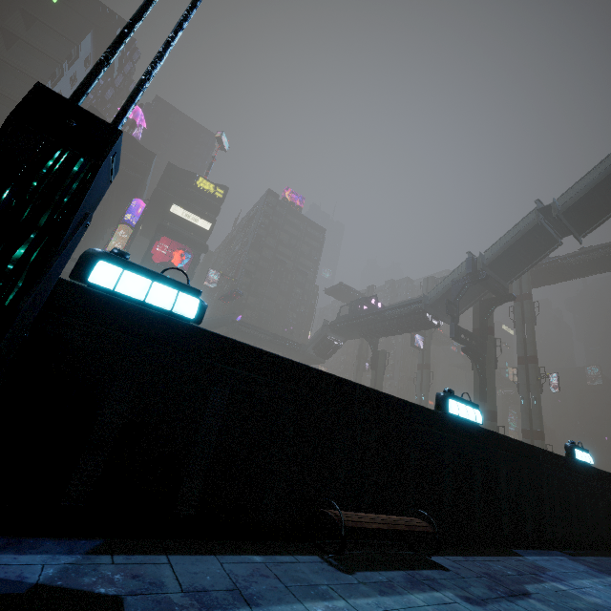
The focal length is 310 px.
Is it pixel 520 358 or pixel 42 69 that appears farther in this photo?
pixel 42 69

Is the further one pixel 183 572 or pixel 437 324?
pixel 437 324

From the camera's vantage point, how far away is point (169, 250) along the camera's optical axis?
5334cm

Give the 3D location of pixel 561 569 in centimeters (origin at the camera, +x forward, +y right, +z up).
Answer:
(499, 419, -431)

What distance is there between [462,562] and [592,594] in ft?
5.59

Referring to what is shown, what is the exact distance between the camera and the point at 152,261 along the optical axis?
51.3 metres

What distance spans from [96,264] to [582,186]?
119ft

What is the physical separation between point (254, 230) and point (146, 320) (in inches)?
2550

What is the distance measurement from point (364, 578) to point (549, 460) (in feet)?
23.5

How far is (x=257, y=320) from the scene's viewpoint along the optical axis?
6062 cm

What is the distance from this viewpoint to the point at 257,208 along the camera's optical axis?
7131 centimetres

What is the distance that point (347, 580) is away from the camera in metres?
2.81

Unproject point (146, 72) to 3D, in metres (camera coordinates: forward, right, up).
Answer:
(2.92, -1.52, 2.23)

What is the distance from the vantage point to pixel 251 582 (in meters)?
2.39

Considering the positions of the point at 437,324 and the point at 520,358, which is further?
the point at 520,358

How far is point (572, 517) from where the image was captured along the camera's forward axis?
719 centimetres

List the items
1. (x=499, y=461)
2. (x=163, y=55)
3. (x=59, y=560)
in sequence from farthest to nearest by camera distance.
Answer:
1. (x=499, y=461)
2. (x=163, y=55)
3. (x=59, y=560)

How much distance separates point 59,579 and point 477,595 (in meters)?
3.76

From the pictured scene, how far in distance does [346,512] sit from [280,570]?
107 cm

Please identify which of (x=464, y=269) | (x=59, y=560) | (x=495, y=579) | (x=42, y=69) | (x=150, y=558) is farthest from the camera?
(x=42, y=69)

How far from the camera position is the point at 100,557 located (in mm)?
2273

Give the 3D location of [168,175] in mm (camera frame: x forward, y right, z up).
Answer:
(58469, -26220, 24941)

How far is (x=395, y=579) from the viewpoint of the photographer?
3.07 metres
